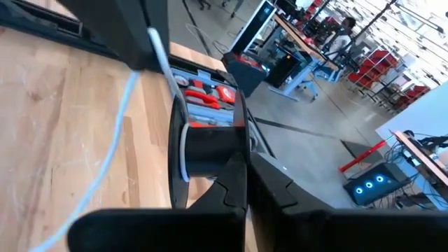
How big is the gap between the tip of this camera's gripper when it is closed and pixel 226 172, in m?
0.032

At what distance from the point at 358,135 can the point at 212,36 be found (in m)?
3.105

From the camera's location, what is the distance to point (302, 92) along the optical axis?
4.008 metres

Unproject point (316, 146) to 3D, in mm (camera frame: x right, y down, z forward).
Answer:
(1166, 286, 2797)

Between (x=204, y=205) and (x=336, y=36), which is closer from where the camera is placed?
(x=204, y=205)

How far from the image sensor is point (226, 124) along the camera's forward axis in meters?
0.518

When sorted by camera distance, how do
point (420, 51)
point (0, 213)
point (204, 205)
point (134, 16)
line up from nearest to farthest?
point (204, 205)
point (134, 16)
point (0, 213)
point (420, 51)

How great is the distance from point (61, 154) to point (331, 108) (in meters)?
4.585

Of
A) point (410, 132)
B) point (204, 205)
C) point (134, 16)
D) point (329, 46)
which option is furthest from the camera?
point (329, 46)

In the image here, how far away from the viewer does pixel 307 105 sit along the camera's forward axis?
3631mm

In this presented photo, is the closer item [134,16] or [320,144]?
[134,16]

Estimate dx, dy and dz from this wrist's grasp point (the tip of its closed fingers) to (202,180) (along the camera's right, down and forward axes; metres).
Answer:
(-0.046, 0.081, 0.282)

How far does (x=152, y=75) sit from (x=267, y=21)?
199.1cm

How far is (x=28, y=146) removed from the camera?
273 millimetres

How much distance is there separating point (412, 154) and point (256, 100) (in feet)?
5.365

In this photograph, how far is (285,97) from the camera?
3351 mm

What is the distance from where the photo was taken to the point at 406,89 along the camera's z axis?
4727 mm

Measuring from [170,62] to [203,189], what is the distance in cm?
34.4

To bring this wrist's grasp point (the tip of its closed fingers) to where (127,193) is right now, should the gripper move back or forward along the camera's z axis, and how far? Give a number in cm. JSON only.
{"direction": "forward", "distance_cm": 19.3}

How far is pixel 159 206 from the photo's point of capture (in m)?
0.316

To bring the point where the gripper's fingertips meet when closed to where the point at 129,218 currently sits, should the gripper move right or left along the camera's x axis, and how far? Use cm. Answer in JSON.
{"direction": "left", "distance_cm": 2.5}

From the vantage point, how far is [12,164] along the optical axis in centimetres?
25.1

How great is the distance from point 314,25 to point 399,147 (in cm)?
203.0

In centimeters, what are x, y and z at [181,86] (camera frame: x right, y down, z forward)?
(-9.5, -8.5, 51.5)

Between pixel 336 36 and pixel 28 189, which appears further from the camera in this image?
pixel 336 36

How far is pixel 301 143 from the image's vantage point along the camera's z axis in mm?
2593

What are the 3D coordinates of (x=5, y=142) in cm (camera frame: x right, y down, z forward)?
(-25.6, 2.2, 26.2)
